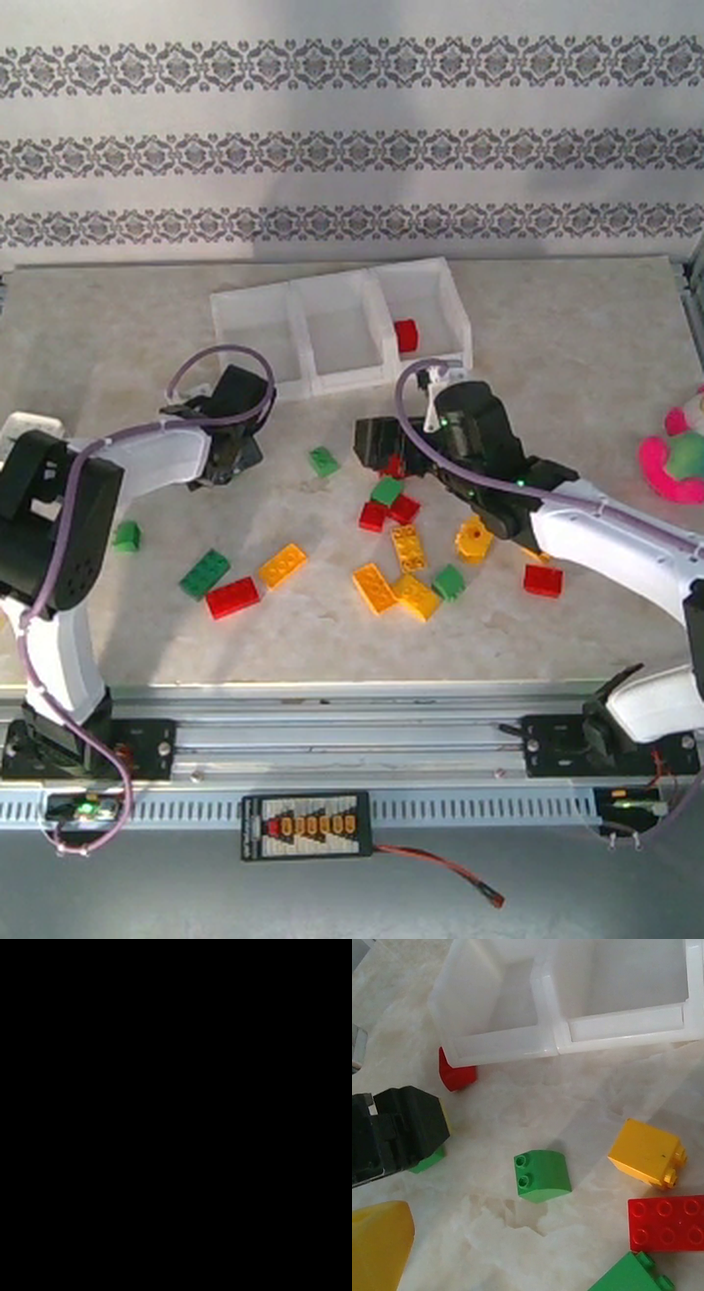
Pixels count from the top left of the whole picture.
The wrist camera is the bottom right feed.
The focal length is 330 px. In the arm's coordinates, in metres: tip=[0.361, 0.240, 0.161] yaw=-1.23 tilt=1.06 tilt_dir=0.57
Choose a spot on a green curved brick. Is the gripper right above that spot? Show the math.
Green curved brick: pixel (544, 1176)
Spot straight below the gripper: (654, 1259)
Gap right in the picture ≈ -0.072 m
Gap up in the picture ≈ 0.058 m
Picture right, in the arm's axes = (cos(yaw), sin(yaw)) = (cos(-1.23), sin(-1.23)) = (0.334, -0.942)
Picture up, in the arm's axes = (-sin(yaw), cos(yaw)) = (0.942, 0.334)
Move = gap right × picture right + gap up × picture up = -0.072 × (0.334, -0.942) + 0.058 × (0.942, 0.334) = (0.031, 0.087) m
Target = tip + move = (0.361, 0.240) + (0.031, 0.087) = (0.392, 0.327) m
Length of the move = √(0.031² + 0.087²) = 0.092 m
Lined up (within 0.02 m)? 0.092 ≥ 0.02, so no
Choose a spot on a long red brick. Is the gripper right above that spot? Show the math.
Long red brick: pixel (682, 1223)
Spot straight below the gripper: (654, 1259)
Gap right in the picture ≈ 0.019 m
Gap up in the picture ≈ 0.019 m
Picture right, in the arm's axes = (cos(yaw), sin(yaw)) = (cos(-1.23), sin(-1.23)) = (0.334, -0.942)
Picture up, in the arm's axes = (-sin(yaw), cos(yaw)) = (0.942, 0.334)
Move = gap right × picture right + gap up × picture up = 0.019 × (0.334, -0.942) + 0.019 × (0.942, 0.334) = (0.024, -0.012) m
Target = tip + move = (0.361, 0.240) + (0.024, -0.012) = (0.385, 0.228) m
Length of the move = √(0.024² + (-0.012)²) = 0.027 m
Lined up (within 0.02 m)? 0.027 ≥ 0.02, so no
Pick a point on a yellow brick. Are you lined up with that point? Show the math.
Yellow brick: pixel (648, 1153)
Spot straight below the gripper: (654, 1259)
Gap right in the picture ≈ 0.007 m
Gap up in the picture ≈ 0.061 m
Picture right, in the arm's axes = (cos(yaw), sin(yaw)) = (cos(-1.23), sin(-1.23)) = (0.334, -0.942)
Picture up, in the arm's axes = (-sin(yaw), cos(yaw)) = (0.942, 0.334)
Move = gap right × picture right + gap up × picture up = 0.007 × (0.334, -0.942) + 0.061 × (0.942, 0.334) = (0.060, 0.014) m
Target = tip + move = (0.361, 0.240) + (0.060, 0.014) = (0.421, 0.254) m
Length of the move = √(0.060² + 0.014²) = 0.062 m
Lined up (within 0.02 m)? 0.062 ≥ 0.02, so no
